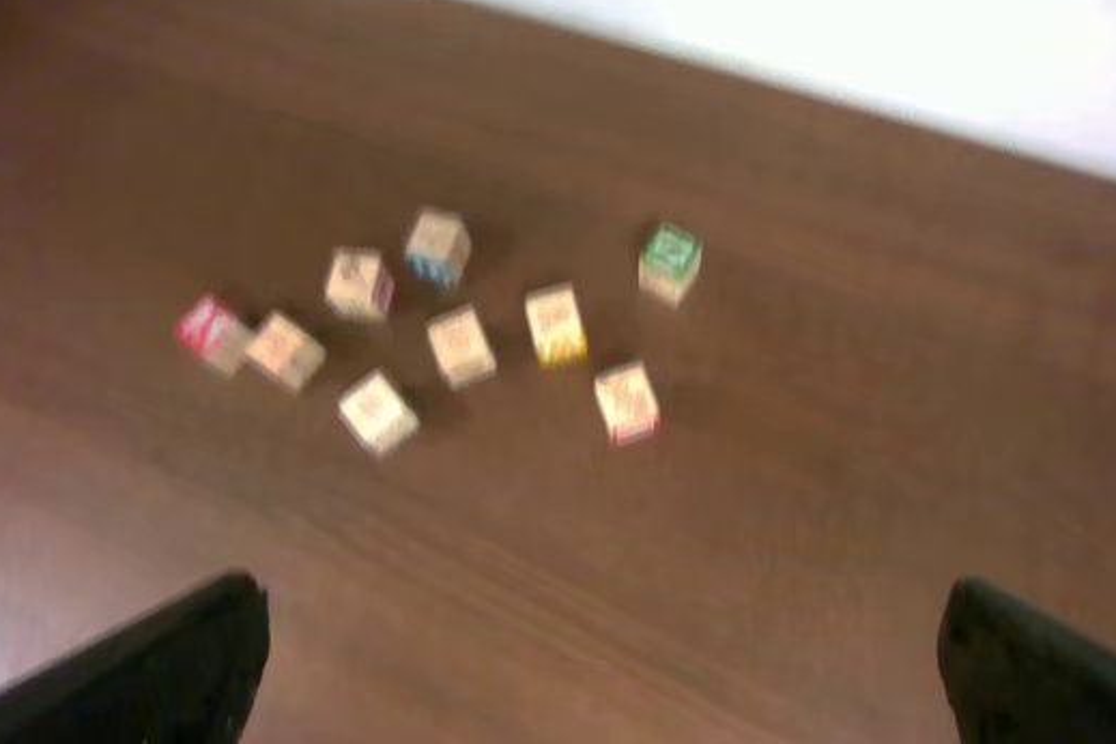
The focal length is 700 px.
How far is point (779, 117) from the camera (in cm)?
50.4
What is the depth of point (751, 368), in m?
0.432
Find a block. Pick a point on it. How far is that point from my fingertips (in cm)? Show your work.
Where the fingertips would meet: pixel (599, 611), depth ≈ 9.5 cm
Block: pixel (465, 358), depth ≈ 41.4 cm
Forward = object depth - fingertip depth = 41.4 - 9.5 = 31.9 cm
Right of the fingertips ≈ -8.0 cm
Down from the fingertips ≈ -3.3 cm
Total distance = √(forward² + right² + down²) = √(31.9² + (-8.0)² + (-3.3)²) = 33.1 cm
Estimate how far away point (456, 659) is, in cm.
37.9
